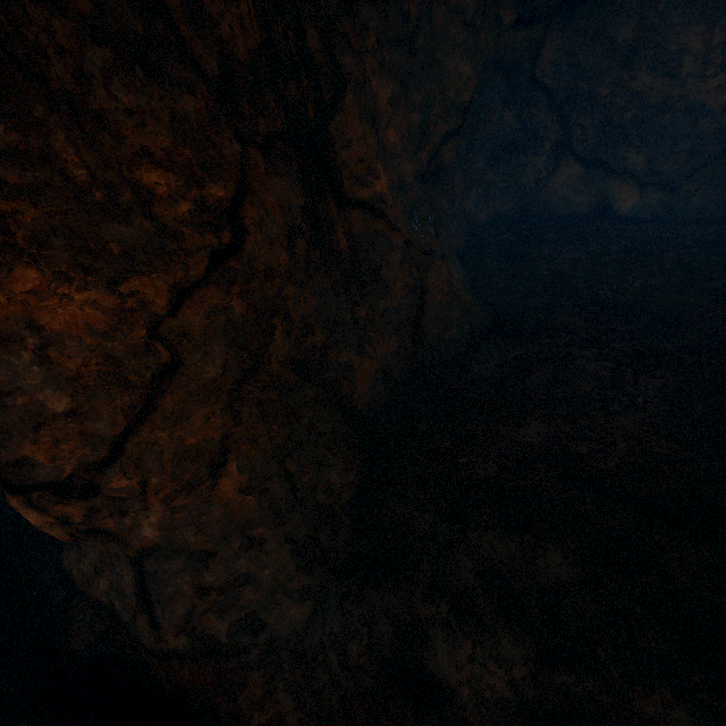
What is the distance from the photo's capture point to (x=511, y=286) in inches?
217

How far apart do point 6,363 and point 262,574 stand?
1.69 metres

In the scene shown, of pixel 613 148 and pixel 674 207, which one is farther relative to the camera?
pixel 613 148

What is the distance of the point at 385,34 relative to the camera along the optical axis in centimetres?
361

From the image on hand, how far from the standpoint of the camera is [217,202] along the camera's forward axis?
212 cm

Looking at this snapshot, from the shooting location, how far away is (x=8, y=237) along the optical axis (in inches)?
58.5

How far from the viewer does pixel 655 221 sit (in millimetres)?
6707

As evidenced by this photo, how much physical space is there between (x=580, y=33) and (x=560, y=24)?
0.38 metres

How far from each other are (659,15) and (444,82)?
3703 mm

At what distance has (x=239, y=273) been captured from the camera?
7.40ft

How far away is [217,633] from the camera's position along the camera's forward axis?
6.97ft

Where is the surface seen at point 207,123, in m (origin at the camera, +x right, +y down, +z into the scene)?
(-0.88, -1.36, 2.05)

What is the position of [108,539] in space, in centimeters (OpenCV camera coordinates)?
(-144, 100, 206)

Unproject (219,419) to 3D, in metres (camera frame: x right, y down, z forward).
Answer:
(-0.84, 0.33, 2.12)

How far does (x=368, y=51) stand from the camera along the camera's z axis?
3514 millimetres

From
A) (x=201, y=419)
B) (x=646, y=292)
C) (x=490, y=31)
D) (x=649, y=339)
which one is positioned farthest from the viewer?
(x=490, y=31)

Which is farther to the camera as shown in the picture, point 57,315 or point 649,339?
point 649,339

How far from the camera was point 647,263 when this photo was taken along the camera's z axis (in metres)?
5.20

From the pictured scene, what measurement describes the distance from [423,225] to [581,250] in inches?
110

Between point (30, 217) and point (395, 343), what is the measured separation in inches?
123

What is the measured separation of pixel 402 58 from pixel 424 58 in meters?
0.91

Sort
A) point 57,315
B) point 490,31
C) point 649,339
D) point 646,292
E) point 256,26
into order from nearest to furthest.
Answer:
point 57,315, point 256,26, point 649,339, point 646,292, point 490,31

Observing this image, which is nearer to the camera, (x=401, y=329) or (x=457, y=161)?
(x=401, y=329)
